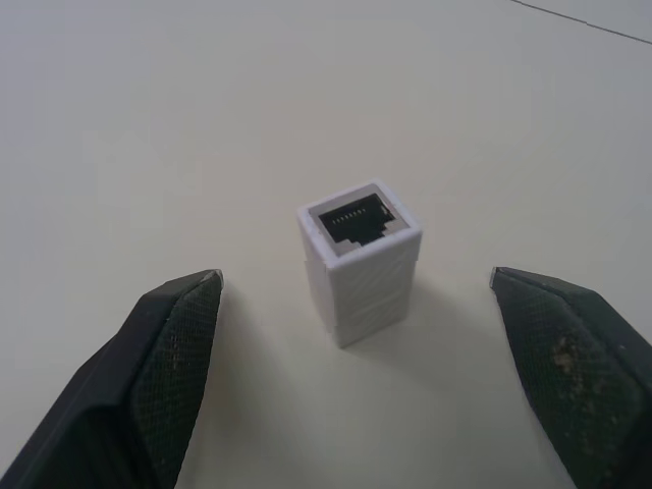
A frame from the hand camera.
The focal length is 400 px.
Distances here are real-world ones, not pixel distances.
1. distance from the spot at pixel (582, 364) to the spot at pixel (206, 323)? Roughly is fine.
~0.07 m
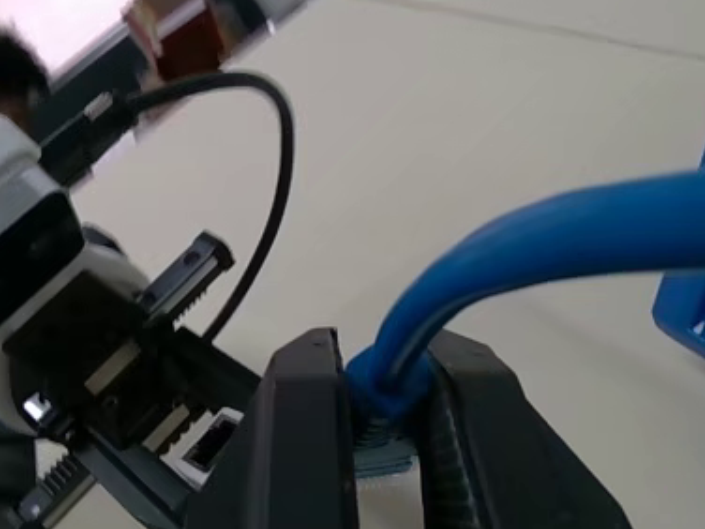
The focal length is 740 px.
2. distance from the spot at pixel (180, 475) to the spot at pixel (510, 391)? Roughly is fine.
~0.14 m
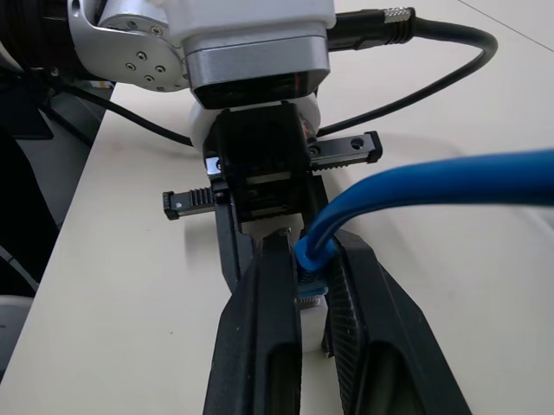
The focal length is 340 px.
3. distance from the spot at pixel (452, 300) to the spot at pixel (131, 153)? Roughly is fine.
~0.21 m
